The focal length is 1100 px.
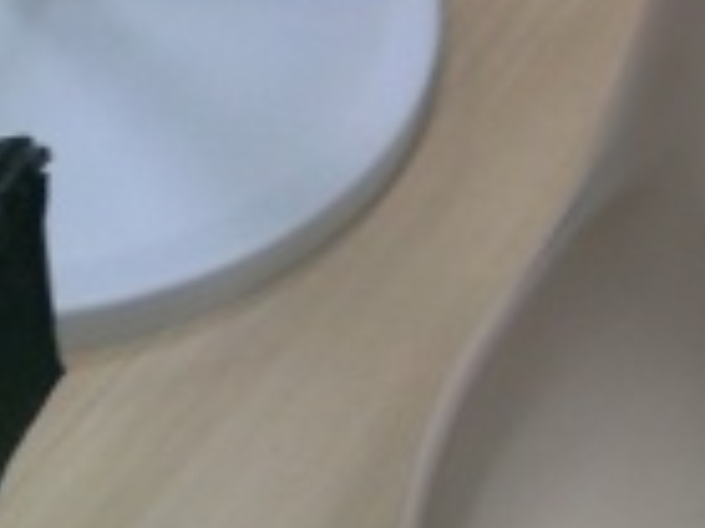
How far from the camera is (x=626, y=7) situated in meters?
0.304

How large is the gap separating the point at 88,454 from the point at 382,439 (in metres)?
0.054

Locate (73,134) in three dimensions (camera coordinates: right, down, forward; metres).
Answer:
(-0.059, -0.028, 0.234)

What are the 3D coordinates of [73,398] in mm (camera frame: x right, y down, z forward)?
(-51, 24, 209)

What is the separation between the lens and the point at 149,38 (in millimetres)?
254

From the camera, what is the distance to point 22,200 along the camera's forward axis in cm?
9.4

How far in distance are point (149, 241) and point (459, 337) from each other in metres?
0.065

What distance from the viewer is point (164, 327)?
22.0 centimetres

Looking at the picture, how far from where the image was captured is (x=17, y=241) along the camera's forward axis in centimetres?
9.4

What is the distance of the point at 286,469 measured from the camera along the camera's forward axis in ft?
0.677

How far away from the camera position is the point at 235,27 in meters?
0.260

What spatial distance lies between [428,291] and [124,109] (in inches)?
3.04

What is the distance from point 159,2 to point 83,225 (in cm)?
7.0

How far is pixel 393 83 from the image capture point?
0.839 feet

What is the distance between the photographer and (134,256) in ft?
0.710

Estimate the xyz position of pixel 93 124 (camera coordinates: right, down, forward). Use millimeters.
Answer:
(-56, -30, 236)

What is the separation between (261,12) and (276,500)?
0.120 meters

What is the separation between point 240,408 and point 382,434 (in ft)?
0.089
